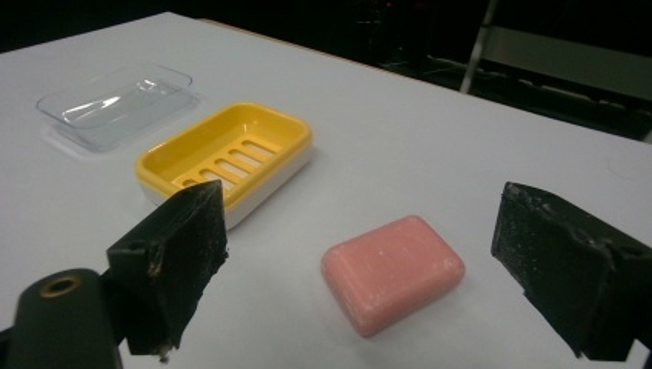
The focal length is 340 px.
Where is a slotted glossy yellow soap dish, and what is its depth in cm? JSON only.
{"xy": [245, 148], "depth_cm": 31.0}
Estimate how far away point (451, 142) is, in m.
0.352
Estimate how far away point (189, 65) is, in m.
0.473
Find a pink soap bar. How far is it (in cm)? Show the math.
Location: (392, 269)
Endpoints: (372, 231), (415, 309)
Size in the image = √((415 − 372)² + (309 − 231)²) = 89 px
Actual size ≈ 5.3 cm
Depth = focal length × actual size / size in the image = 340 × 5.3 / 89 = 20.2 cm
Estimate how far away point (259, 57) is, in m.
0.502
